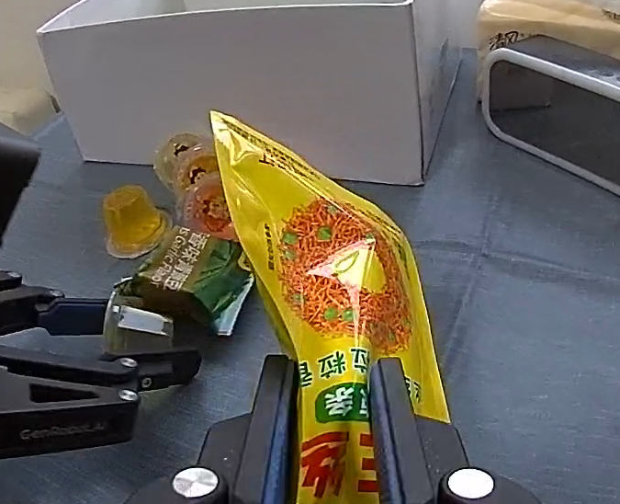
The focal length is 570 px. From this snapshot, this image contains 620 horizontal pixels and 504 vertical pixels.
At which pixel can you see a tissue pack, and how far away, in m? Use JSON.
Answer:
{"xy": [558, 7], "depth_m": 0.349}

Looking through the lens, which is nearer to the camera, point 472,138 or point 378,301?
point 378,301

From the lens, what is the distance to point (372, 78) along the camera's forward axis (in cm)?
30.9

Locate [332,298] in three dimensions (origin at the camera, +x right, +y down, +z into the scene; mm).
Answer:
(5, 10, 121)

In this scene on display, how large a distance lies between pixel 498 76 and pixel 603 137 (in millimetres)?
84

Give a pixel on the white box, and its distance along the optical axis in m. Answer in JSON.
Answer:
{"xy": [264, 53], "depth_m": 0.321}

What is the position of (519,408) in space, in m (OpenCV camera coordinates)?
(0.089, 0.068, 0.225)

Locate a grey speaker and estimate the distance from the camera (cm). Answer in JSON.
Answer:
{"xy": [581, 118], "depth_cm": 30.8}

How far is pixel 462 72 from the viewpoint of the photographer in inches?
18.09

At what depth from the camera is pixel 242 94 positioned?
347mm

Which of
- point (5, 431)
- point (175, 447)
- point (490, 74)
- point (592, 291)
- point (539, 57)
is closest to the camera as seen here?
point (5, 431)

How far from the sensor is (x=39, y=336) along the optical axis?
30.1 centimetres

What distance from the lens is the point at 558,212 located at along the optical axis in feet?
1.022

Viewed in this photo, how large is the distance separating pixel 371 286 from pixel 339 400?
29mm

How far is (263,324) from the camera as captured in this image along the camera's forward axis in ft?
0.939

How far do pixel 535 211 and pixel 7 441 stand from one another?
293 mm

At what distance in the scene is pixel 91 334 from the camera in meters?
0.281

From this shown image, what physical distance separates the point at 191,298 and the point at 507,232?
6.93 inches

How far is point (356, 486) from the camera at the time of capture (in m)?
0.107

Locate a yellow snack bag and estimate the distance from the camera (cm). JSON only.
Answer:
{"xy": [338, 292], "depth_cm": 12.2}

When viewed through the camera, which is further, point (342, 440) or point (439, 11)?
point (439, 11)
